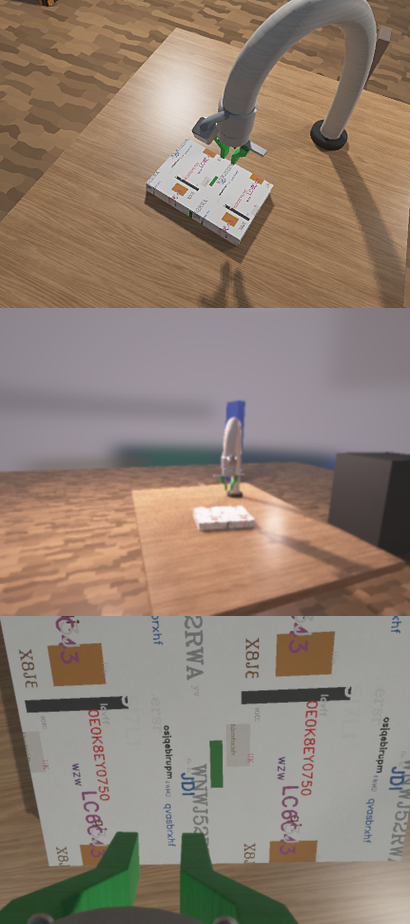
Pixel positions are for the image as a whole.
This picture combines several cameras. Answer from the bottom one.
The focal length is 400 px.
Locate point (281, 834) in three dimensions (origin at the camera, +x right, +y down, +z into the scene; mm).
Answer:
(47, 40, 249)

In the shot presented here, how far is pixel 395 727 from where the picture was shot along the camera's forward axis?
22.7 cm

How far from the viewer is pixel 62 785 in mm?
239

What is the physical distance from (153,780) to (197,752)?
3.1 cm

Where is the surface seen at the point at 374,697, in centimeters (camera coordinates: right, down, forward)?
(9.1, -3.9, 22.2)

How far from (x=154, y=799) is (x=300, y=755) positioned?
89 mm

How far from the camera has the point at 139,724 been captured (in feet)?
0.743

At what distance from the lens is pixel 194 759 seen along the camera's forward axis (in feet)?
0.766

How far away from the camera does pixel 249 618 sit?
0.209m

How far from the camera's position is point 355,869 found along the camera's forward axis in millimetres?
290

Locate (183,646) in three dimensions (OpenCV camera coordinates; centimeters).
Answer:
(-1.1, -6.4, 21.3)

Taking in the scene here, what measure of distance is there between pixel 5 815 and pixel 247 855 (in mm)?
171

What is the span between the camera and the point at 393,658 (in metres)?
0.215

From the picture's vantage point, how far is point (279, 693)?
0.725ft

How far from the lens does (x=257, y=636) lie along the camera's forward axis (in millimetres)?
211
